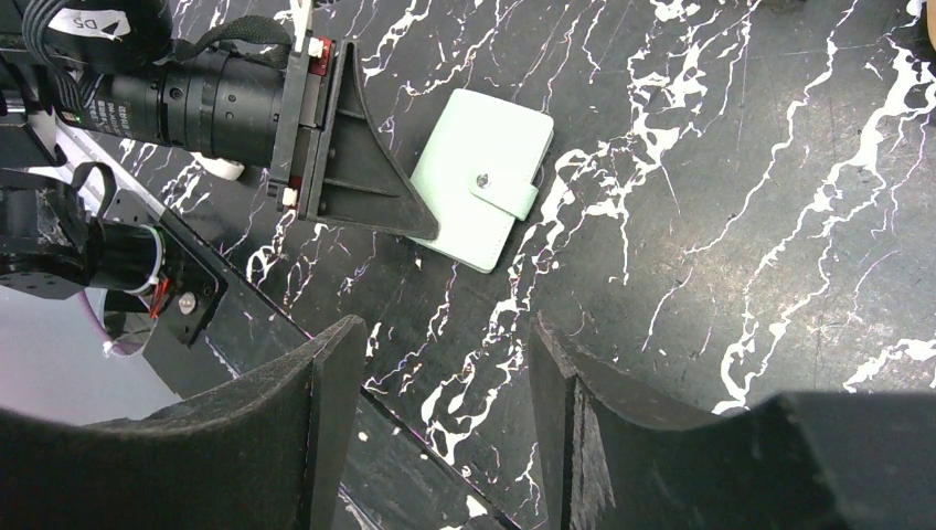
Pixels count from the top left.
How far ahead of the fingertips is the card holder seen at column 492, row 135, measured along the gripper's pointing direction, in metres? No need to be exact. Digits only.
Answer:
0.18
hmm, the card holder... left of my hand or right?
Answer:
right
